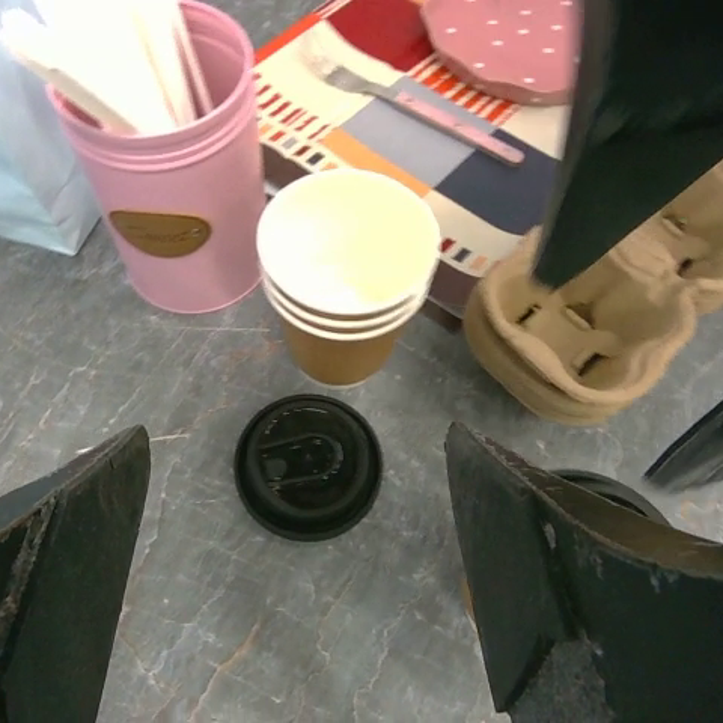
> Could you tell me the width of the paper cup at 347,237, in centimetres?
Looks like 8.9 cm.
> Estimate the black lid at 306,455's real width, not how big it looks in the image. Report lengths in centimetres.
Looks like 8.7 cm.
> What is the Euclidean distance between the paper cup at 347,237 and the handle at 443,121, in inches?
Approximately 9.0 in.
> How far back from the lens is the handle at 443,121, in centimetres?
I'd say 48.1 cm.
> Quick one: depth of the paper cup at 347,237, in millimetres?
317 mm or so.
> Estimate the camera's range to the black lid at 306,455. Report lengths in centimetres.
About 34.5 cm from the camera.
